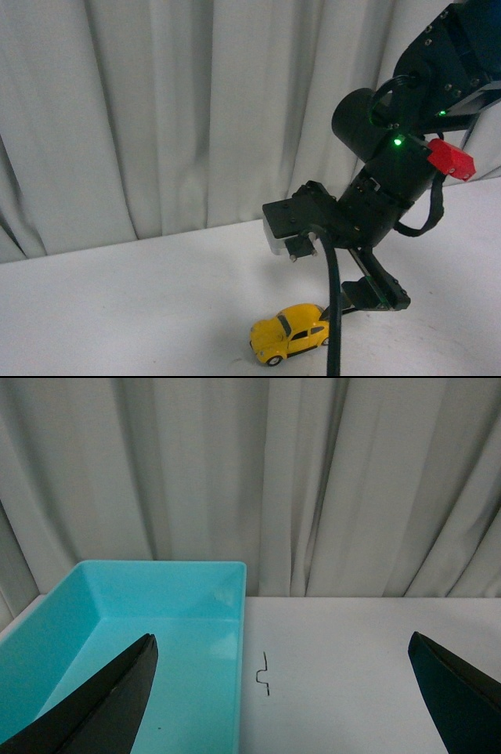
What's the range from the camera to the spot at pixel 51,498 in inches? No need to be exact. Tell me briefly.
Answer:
Depth: 18 in.
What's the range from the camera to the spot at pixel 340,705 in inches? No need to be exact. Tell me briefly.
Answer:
Depth: 14 in.
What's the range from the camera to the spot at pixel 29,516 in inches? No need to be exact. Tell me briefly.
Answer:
Depth: 18 in.
